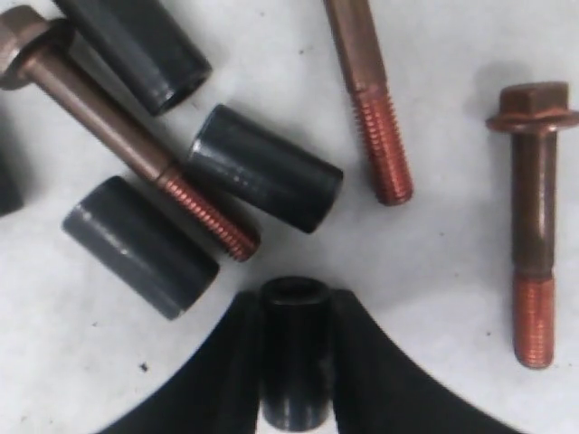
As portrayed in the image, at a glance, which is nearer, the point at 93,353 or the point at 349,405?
the point at 349,405

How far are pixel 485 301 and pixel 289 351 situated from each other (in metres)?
0.060

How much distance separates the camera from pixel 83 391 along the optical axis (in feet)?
0.420

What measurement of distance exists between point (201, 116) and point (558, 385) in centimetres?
12.9

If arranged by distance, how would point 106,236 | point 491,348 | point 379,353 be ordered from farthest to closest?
point 491,348 → point 106,236 → point 379,353

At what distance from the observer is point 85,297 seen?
123mm

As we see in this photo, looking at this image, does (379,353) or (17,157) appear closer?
(379,353)

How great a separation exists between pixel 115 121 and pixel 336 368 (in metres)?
0.076

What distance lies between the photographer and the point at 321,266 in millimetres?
124

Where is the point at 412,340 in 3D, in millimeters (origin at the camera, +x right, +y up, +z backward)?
(35, -41, -129)

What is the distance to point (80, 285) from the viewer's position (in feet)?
0.402

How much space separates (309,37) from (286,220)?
4.6 cm

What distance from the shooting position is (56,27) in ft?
0.323

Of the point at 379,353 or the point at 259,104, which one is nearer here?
the point at 379,353

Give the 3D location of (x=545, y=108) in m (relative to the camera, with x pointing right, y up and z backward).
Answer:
(0.059, 0.021, -0.104)

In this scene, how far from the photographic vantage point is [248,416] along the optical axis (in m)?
0.087

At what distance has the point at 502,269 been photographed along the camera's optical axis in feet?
0.413

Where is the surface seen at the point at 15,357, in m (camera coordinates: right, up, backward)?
(-0.076, -0.045, -0.125)

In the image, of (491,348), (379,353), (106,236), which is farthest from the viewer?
(491,348)

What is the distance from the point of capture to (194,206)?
4.30 inches

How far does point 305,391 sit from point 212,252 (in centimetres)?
4.2

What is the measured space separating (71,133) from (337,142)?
0.225 ft

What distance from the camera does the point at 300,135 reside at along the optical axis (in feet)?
0.384
